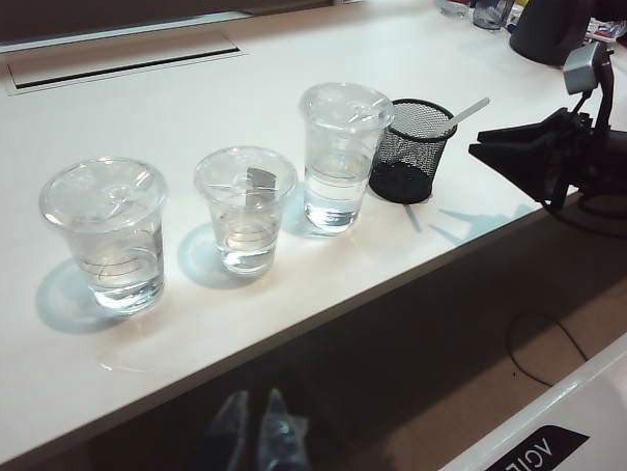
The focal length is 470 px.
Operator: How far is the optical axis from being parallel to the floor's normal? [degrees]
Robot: 45 degrees.
